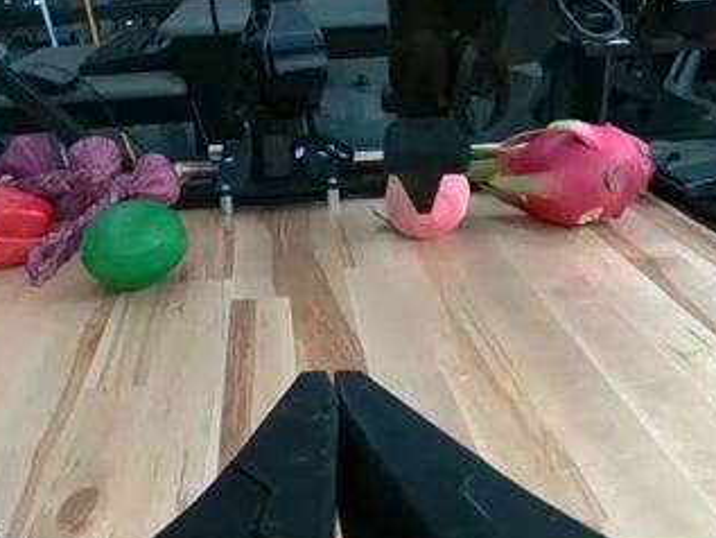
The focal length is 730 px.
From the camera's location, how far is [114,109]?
3.432 ft

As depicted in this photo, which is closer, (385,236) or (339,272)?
(339,272)

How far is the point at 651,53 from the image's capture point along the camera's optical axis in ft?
7.981

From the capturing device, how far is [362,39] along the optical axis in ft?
3.579

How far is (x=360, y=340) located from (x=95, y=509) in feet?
0.679

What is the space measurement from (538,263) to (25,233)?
1.381 feet

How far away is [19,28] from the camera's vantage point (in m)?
3.535

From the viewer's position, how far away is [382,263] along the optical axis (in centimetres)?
59.8

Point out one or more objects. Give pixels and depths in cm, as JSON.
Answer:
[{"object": "pink dragon fruit", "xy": [563, 172], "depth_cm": 63.4}]

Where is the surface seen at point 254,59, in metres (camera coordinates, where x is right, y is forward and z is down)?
(-0.100, 0.692, -0.199)

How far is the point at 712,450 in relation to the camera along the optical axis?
1.251 feet

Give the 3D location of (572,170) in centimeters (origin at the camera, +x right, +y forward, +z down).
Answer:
(17.5, 63.1, -8.1)

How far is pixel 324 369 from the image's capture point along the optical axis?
451mm

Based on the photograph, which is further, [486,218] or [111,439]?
[486,218]

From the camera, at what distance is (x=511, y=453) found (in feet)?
1.235

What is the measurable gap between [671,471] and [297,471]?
341 millimetres

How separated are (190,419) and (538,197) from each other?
0.378 m

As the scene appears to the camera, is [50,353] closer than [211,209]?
Yes
